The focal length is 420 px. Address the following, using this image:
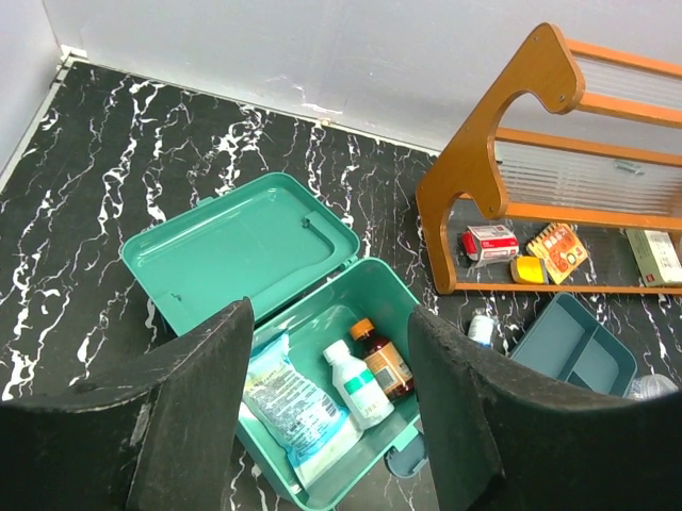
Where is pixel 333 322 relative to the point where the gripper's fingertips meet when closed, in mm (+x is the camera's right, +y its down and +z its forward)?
(2, 63, 388)

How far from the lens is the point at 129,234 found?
0.516 m

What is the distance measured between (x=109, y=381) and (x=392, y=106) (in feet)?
2.262

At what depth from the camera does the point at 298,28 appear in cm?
58.7

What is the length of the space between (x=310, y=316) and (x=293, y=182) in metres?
0.168

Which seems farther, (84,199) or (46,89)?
(46,89)

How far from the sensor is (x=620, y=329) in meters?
0.672

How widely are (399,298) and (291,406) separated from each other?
0.166 metres

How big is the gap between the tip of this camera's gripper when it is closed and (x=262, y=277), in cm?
30.9

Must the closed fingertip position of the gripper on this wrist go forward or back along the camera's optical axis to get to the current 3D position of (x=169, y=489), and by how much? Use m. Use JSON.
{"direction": "back", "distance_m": 0.070}

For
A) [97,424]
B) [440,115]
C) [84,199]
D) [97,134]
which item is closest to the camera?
[97,424]

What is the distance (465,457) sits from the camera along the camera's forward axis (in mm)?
83

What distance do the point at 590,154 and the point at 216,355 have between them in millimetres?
655

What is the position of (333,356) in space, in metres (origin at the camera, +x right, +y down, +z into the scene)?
(0.000, 0.113, 0.484)

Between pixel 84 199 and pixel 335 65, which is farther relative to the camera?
pixel 335 65

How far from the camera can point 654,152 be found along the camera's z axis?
632mm

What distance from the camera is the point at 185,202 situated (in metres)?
0.559

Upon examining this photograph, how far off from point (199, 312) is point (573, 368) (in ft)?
1.678

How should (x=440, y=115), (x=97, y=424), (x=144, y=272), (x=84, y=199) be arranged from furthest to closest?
(x=440, y=115)
(x=84, y=199)
(x=144, y=272)
(x=97, y=424)

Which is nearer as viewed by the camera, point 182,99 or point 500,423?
point 500,423

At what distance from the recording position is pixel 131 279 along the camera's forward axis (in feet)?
1.620

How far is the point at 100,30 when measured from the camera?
59.6 cm

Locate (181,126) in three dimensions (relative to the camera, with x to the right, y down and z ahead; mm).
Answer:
(-224, -195, 614)

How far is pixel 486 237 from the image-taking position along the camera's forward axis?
629mm

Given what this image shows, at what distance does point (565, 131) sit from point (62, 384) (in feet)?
2.463

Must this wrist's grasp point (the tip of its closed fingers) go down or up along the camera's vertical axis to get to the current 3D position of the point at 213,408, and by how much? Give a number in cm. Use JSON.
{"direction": "down", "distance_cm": 1.9}

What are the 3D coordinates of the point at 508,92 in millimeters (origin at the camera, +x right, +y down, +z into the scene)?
(198, -188, 468)
